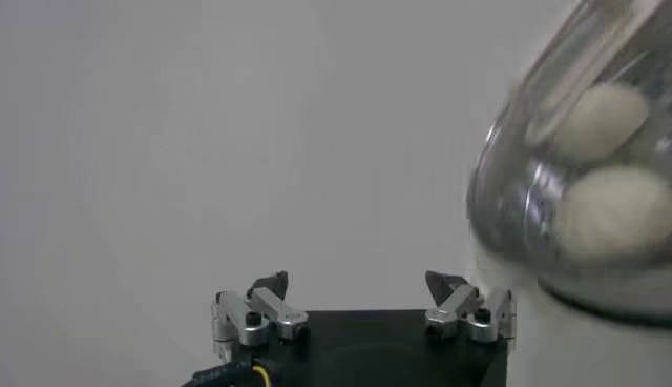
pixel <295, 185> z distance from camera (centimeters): 55
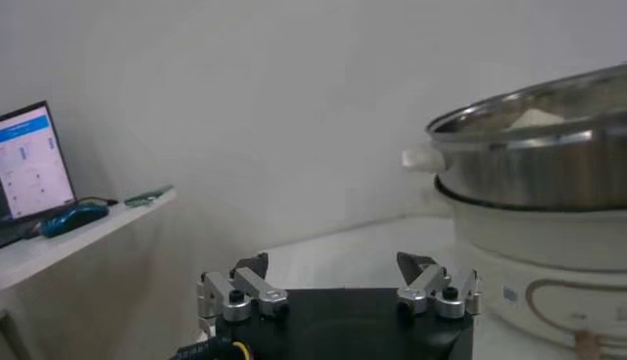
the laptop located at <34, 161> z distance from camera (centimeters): 71
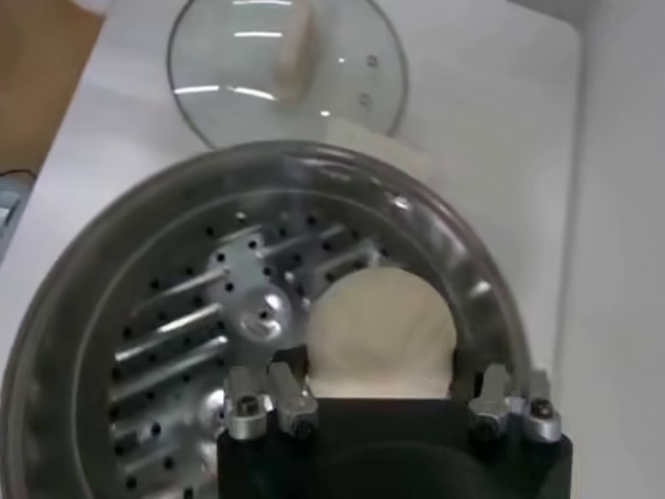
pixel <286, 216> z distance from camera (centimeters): 35
